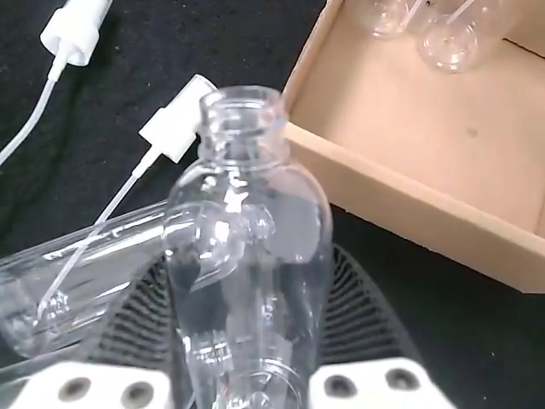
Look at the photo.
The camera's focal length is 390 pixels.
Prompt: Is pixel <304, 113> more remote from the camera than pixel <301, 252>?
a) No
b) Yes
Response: b)

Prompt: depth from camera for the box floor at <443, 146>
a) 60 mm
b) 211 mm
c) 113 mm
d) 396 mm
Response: b)

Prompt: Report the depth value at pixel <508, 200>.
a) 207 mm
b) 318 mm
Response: a)

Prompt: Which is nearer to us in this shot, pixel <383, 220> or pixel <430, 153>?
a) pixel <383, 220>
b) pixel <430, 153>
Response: a)

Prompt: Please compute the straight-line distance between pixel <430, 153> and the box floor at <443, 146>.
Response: 9 mm

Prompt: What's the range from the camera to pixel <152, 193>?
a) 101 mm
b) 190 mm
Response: b)

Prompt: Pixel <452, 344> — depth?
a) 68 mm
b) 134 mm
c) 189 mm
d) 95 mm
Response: c)

